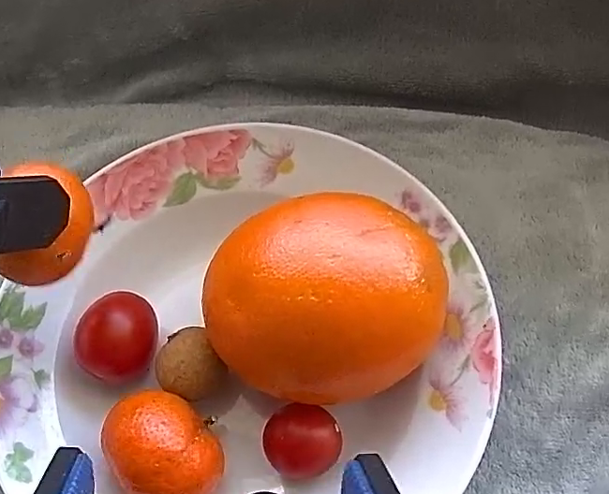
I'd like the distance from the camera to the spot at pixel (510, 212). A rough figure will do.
0.23 metres
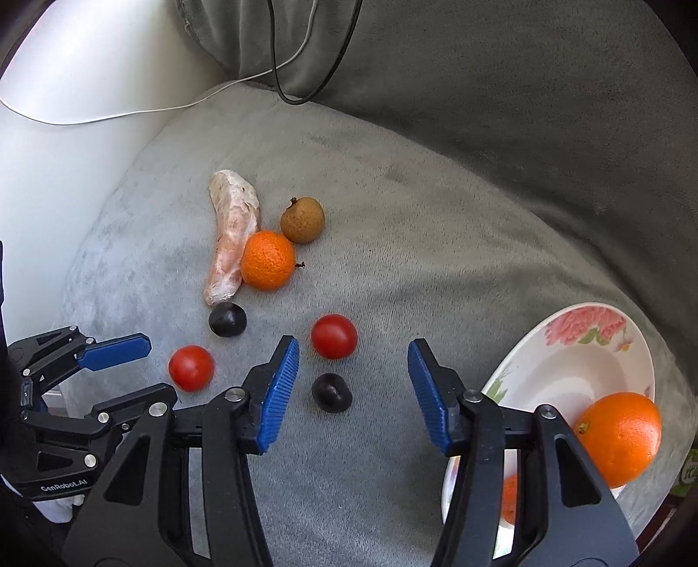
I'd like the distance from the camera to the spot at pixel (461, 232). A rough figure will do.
0.16 metres
